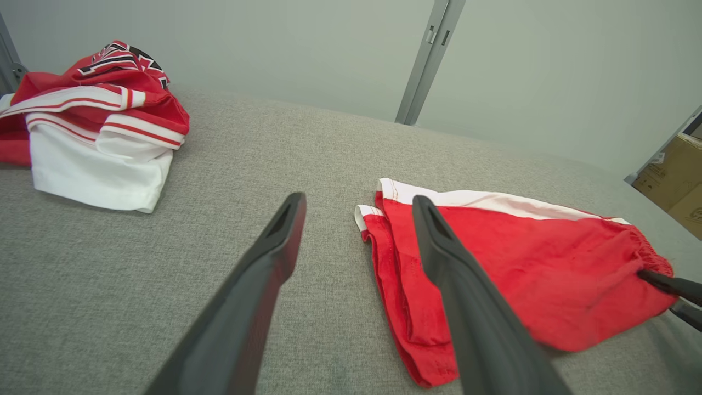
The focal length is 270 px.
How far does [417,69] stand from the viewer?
0.712m

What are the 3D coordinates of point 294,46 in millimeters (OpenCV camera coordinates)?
(-130, -344, 638)

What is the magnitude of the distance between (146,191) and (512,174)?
1.504 ft

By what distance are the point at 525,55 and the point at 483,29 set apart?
0.154m

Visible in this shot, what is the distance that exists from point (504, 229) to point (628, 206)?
36.7 centimetres

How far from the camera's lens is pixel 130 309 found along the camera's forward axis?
0.156 metres

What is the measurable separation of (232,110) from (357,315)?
0.301 metres

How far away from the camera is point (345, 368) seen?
16.3 cm

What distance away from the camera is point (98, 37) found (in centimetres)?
56.4

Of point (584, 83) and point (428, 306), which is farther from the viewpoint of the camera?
point (584, 83)

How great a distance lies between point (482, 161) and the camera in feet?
1.363

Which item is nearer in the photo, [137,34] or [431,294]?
[431,294]

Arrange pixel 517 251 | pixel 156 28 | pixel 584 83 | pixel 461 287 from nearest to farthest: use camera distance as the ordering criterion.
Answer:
pixel 461 287 → pixel 517 251 → pixel 156 28 → pixel 584 83

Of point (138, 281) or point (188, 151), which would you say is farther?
point (188, 151)

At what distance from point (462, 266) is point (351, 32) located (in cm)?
67.6

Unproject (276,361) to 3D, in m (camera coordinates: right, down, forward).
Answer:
(-0.044, 0.105, 0.158)

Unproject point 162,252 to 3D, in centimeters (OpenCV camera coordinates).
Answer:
(-13.3, 4.6, 18.6)

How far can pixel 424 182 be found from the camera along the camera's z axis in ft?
1.062

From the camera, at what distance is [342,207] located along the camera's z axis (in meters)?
0.259

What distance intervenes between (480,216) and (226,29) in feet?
2.172

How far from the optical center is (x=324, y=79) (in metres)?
0.693

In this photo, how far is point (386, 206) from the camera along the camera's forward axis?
0.248 metres

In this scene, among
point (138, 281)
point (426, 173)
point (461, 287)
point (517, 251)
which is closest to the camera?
point (461, 287)
